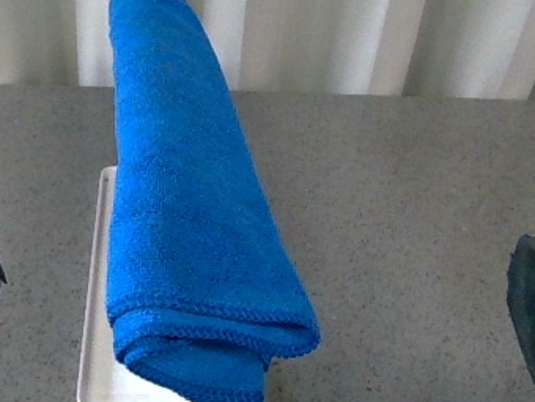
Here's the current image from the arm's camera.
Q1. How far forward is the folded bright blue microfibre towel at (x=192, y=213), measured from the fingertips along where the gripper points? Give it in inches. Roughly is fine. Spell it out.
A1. Seven inches

